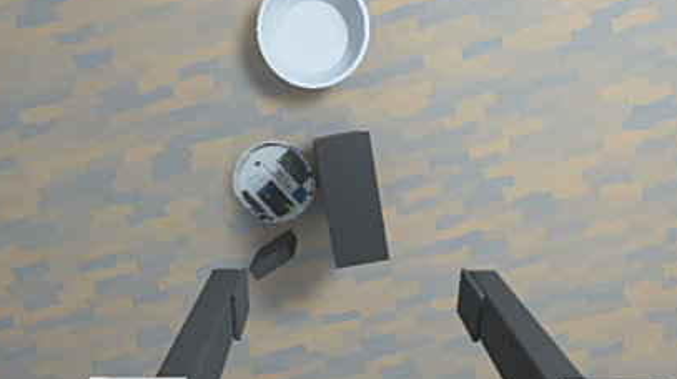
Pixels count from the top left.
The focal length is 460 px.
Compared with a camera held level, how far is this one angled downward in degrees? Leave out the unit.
82
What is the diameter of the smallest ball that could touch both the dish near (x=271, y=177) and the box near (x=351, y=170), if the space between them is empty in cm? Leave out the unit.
0.5
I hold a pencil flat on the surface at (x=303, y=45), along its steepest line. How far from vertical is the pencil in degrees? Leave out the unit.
90
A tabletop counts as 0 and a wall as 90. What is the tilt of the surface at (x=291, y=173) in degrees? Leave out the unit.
0
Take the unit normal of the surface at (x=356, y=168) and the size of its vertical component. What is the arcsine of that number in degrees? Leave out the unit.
90
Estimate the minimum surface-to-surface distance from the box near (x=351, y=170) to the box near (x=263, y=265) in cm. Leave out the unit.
3.1
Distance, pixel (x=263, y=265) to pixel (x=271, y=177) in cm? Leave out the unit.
8.4
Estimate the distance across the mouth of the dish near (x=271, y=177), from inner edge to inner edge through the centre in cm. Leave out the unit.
6.6
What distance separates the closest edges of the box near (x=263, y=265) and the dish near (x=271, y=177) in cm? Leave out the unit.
0.9
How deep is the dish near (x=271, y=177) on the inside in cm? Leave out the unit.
0.8
